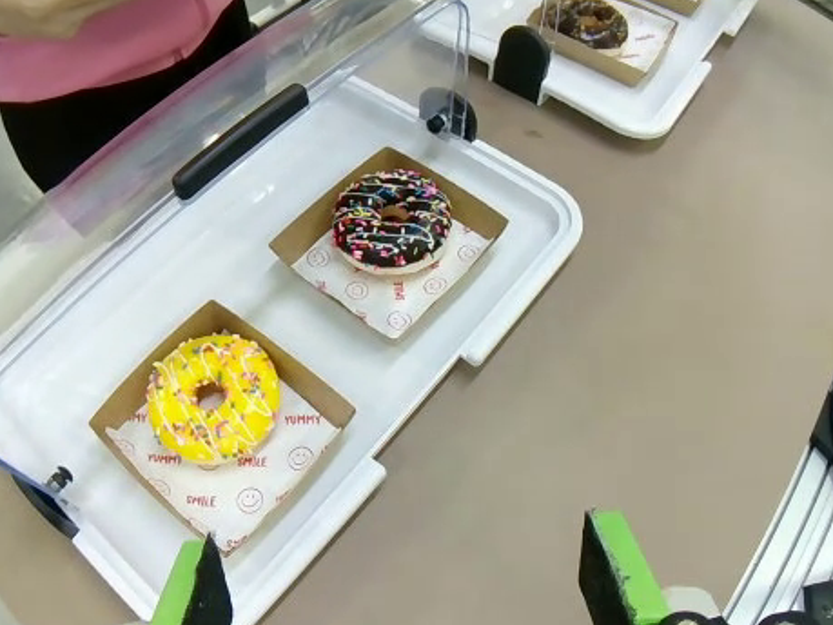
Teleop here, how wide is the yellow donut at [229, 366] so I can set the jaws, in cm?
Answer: The yellow donut at [229, 366]: about 9.2 centimetres.
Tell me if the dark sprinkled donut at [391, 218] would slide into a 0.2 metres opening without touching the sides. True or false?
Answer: true
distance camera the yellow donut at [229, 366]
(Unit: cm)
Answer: The depth is 44.3 centimetres.
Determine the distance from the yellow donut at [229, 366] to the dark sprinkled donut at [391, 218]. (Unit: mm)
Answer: 166 millimetres
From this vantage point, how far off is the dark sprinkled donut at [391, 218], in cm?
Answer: Approximately 49.6 centimetres.
